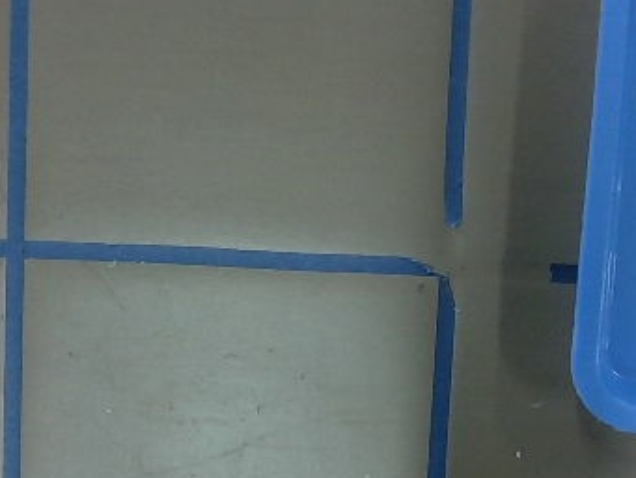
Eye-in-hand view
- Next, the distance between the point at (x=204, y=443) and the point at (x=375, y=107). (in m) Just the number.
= 0.211
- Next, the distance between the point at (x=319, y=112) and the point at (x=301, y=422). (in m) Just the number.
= 0.172
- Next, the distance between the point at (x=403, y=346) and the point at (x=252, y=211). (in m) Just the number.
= 0.112
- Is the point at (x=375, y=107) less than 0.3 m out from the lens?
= Nope
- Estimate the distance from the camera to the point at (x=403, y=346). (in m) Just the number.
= 0.477
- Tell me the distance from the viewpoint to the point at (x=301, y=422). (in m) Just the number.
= 0.483
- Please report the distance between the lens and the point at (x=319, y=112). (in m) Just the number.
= 0.479
